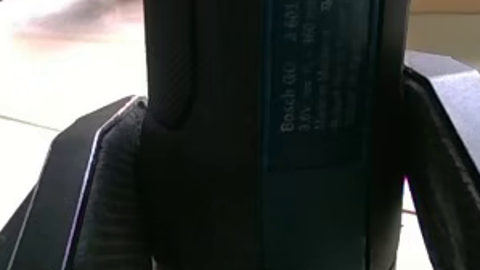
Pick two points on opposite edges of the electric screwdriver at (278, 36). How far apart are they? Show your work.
Actual span ≈ 3.0 cm
Opposite edges: (146, 36), (403, 36)
Span in the image = 403 − 146 = 257 px
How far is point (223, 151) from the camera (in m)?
0.074
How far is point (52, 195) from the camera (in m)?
0.069
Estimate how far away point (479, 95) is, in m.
0.073
